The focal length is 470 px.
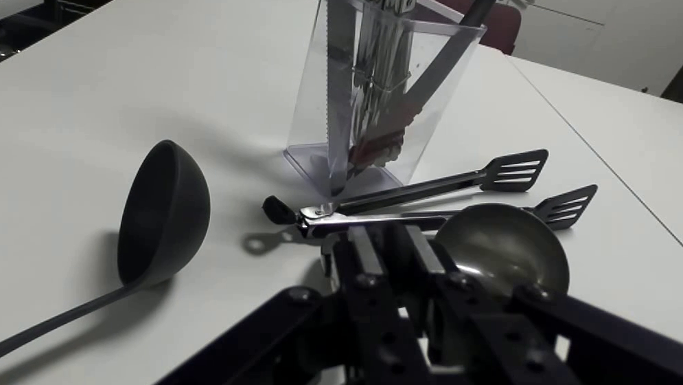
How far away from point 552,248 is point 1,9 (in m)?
0.66

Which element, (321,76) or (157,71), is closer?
(321,76)

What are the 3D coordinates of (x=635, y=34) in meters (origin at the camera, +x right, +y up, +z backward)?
(1.130, 0.610, -1.957)

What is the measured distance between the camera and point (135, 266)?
0.27 meters

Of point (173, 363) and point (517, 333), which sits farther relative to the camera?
point (173, 363)

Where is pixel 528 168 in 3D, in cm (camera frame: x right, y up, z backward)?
(19.9, 2.5, -52.5)

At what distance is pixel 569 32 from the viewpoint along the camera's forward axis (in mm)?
1941

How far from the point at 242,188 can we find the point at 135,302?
15.0 cm

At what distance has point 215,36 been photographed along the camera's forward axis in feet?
2.25

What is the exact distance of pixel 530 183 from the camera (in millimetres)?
540

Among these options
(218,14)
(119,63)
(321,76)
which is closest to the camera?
(321,76)

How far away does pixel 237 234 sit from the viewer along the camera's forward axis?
0.34 m

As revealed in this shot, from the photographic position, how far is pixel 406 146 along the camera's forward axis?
429 mm

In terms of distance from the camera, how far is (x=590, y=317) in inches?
4.55

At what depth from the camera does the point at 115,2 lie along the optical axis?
27.14 inches

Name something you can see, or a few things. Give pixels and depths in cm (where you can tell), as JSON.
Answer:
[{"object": "clear utensil holder", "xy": [311, 106]}, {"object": "table", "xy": [71, 116], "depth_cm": 40.6}, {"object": "black ladle", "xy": [177, 233], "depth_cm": 23.8}]

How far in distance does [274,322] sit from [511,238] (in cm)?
25.7

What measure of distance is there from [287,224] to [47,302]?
15.8cm
